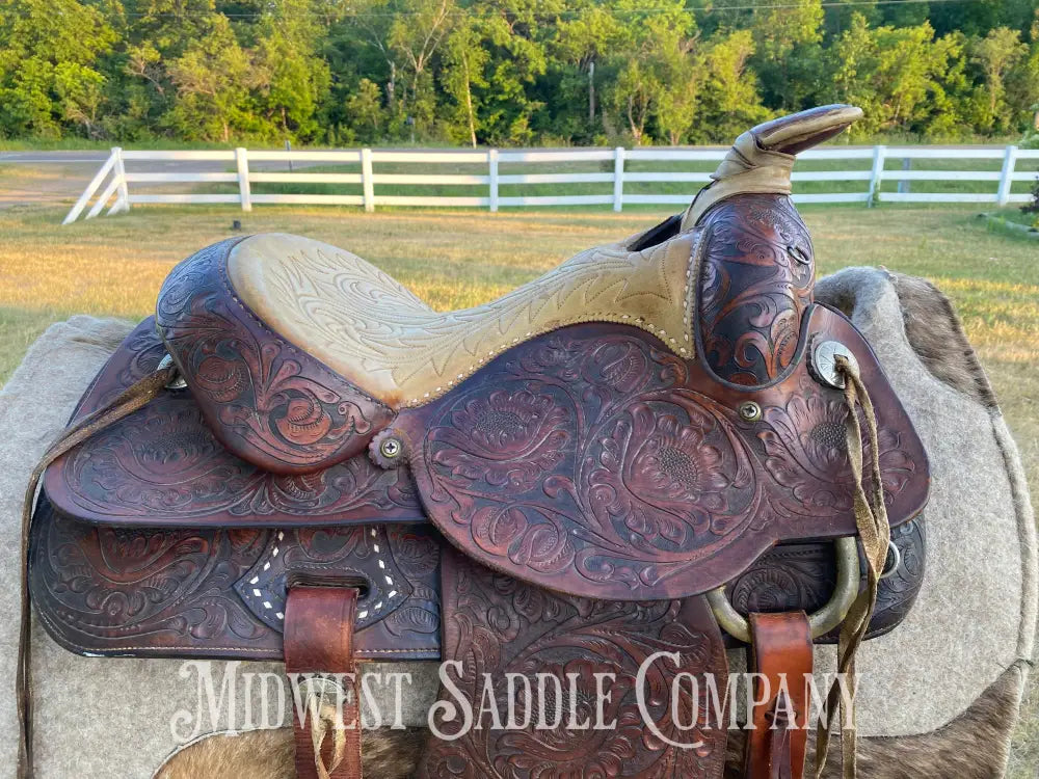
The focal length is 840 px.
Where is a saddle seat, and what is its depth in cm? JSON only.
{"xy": [445, 340], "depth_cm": 70.9}
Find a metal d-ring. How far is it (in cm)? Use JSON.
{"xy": [815, 618], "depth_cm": 60.8}
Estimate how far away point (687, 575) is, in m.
0.573
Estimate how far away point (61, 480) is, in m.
0.620
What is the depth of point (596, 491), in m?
0.603
